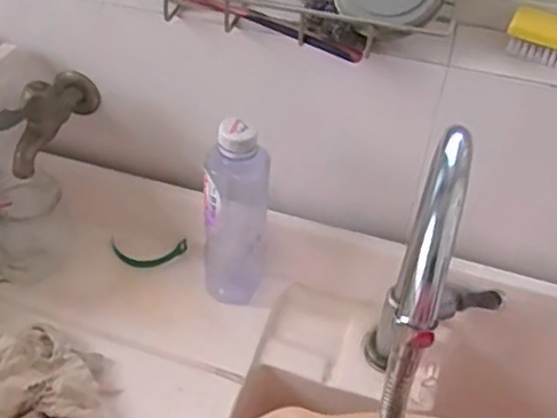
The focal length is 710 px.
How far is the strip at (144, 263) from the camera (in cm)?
70.8
